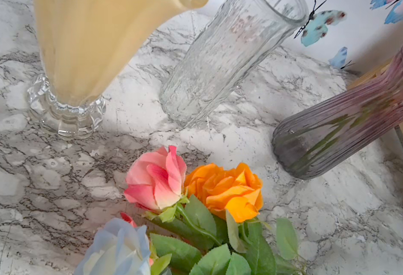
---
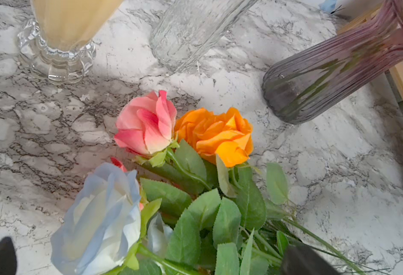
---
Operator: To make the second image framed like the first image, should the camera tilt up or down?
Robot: up
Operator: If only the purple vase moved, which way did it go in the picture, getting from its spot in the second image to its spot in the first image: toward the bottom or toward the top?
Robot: toward the bottom
